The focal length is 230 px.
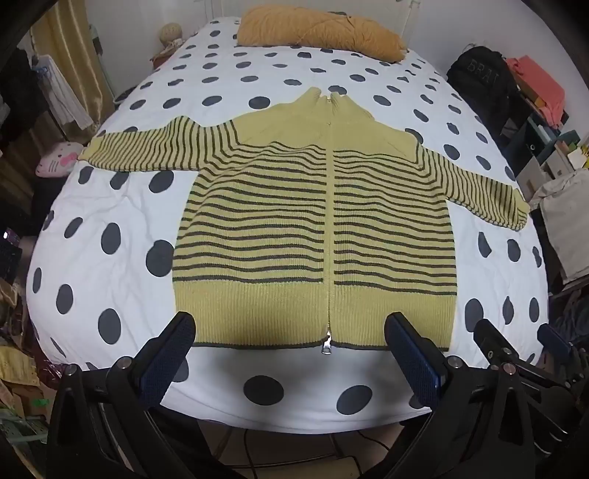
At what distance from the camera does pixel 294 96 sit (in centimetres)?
54.0

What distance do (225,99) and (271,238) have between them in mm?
471

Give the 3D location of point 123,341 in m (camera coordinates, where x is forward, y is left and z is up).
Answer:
(0.278, 0.279, -0.158)

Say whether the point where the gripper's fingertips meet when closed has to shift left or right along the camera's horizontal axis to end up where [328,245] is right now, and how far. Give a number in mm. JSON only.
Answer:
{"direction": "right", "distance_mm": 58}

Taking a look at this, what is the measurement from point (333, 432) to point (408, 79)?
119.8cm

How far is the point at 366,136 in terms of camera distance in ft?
1.51

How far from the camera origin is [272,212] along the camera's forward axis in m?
0.37

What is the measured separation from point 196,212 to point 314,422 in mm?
395

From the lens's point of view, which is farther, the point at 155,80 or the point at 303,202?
the point at 155,80

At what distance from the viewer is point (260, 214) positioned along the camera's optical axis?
0.37 m

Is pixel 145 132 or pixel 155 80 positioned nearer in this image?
pixel 145 132

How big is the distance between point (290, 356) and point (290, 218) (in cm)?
21.1

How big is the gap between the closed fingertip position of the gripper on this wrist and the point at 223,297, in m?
0.20

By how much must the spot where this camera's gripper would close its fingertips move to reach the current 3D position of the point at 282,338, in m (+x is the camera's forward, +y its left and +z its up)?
(0.162, 0.012, -0.089)

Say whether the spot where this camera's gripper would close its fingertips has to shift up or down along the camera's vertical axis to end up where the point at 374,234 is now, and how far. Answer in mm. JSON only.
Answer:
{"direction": "up", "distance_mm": 55}

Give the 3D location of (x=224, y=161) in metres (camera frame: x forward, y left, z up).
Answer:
(0.416, 0.132, 0.170)

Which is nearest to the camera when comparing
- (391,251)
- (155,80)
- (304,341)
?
(304,341)

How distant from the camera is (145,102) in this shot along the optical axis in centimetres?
53.2

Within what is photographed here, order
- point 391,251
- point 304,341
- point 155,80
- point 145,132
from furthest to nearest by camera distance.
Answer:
point 155,80 > point 145,132 > point 391,251 > point 304,341

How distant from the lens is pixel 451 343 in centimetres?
29.4

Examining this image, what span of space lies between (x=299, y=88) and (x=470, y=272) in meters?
0.66

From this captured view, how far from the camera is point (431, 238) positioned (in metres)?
0.36

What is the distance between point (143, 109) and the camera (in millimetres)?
514

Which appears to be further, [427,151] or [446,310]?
[427,151]

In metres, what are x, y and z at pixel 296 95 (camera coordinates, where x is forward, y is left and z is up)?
(0.542, -0.015, 0.426)

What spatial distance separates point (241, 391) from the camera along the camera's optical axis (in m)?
0.27

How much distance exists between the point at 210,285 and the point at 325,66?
853 mm
